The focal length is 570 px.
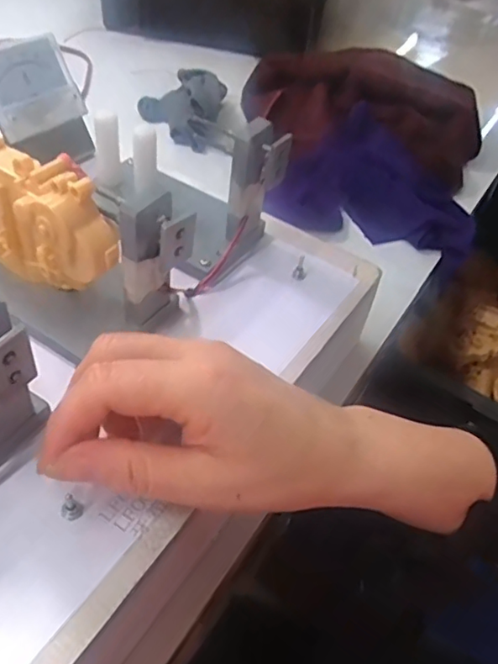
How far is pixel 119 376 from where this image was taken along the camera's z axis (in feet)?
0.718

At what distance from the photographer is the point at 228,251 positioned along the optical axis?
0.360 metres

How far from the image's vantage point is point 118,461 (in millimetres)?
221

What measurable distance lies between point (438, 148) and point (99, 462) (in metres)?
0.534

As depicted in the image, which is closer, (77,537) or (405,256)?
(77,537)

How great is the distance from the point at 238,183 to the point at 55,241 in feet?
0.391

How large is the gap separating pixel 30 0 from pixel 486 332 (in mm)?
764

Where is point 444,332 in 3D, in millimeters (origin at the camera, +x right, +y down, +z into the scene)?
(269, 1, 779)

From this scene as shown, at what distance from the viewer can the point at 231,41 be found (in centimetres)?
79.7

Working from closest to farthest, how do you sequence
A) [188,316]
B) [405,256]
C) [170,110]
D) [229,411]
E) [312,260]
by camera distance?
1. [229,411]
2. [188,316]
3. [312,260]
4. [405,256]
5. [170,110]

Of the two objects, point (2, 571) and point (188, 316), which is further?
point (188, 316)

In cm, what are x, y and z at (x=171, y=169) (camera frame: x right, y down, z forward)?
(-8.4, -17.6, 62.0)

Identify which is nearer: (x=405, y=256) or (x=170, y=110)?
(x=405, y=256)

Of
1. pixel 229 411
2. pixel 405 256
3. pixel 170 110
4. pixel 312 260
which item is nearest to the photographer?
pixel 229 411

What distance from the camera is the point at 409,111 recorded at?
613 mm

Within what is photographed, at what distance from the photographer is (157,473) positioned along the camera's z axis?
22.4 cm

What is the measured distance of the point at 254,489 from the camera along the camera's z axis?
23.1 centimetres

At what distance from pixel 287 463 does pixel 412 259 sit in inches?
13.19

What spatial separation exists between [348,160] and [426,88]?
0.178 meters

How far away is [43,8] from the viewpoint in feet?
2.619

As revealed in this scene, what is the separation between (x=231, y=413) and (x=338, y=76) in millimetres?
562

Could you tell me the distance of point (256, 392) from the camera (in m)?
0.228

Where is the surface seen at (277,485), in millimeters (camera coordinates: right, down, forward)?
(12, 63, 233)
